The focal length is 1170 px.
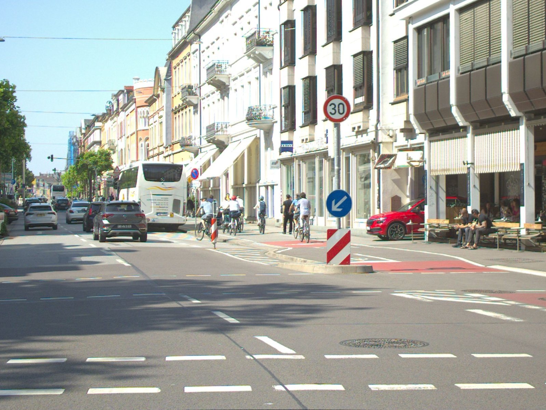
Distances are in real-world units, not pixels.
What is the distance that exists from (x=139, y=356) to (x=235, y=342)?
134cm

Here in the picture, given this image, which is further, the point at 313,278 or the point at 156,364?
the point at 313,278

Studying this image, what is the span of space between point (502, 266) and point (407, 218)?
15.3 meters

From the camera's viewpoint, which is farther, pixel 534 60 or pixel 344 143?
pixel 344 143

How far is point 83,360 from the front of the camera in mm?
10597

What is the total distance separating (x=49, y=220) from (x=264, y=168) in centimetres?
1386

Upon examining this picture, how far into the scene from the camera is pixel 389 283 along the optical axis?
2093cm

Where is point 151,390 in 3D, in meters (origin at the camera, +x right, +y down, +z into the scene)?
(-0.93, 1.41, 8.94)

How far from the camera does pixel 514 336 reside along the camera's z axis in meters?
12.7

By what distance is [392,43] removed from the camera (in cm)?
4414

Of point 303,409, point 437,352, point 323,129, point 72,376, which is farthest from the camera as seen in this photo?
point 323,129

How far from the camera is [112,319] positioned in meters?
14.4

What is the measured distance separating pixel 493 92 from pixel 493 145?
2.13 metres

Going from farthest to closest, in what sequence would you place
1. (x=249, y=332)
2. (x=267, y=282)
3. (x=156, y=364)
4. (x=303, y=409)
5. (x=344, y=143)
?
(x=344, y=143), (x=267, y=282), (x=249, y=332), (x=156, y=364), (x=303, y=409)

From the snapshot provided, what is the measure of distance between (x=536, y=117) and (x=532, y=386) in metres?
24.1

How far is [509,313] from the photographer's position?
1534 cm

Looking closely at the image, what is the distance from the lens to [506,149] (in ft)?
113

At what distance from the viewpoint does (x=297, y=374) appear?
966 centimetres

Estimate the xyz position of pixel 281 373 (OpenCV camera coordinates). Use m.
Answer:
(0.07, 1.39, 9.68)

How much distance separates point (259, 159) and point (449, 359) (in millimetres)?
61276

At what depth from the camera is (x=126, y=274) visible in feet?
77.7

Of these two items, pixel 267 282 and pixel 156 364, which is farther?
pixel 267 282

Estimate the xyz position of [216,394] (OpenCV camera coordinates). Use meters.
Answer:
(-0.42, 1.40, 8.69)
